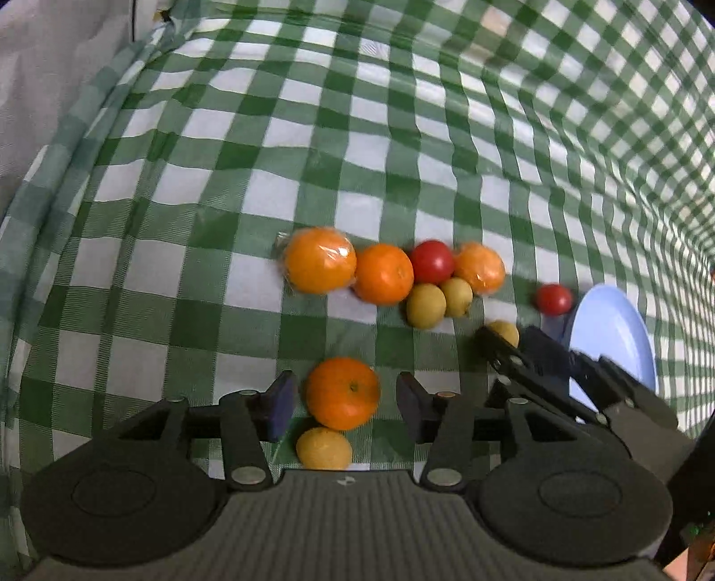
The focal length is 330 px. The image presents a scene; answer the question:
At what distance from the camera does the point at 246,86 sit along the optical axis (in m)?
0.22

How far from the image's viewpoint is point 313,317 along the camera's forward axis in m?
0.19

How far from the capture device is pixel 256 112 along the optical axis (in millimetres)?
217

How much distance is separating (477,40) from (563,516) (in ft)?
1.43

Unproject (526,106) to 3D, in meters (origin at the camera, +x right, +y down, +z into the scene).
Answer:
(0.235, -0.252, 0.338)

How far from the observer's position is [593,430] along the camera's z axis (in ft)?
0.39

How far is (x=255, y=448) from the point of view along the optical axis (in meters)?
0.07

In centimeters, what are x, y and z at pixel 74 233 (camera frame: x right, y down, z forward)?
(-17.1, -4.0, 15.3)

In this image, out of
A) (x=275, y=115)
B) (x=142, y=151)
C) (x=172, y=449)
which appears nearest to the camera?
(x=172, y=449)

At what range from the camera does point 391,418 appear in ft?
0.61

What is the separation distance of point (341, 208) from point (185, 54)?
0.22m

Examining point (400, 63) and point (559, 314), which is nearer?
point (559, 314)

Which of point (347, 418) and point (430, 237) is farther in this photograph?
point (430, 237)

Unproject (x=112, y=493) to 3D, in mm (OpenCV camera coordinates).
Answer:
(-46, 38, 44)

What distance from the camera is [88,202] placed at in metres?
0.16

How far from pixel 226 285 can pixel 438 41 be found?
0.36 metres

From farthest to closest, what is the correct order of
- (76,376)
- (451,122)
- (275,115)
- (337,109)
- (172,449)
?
(451,122) > (337,109) > (275,115) > (76,376) > (172,449)

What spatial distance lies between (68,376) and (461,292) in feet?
0.81

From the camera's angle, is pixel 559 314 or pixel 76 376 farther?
pixel 559 314

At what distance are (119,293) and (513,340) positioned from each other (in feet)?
0.82

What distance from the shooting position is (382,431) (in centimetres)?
18.3

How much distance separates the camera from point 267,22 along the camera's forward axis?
261 millimetres

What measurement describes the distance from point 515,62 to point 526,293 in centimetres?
30.2
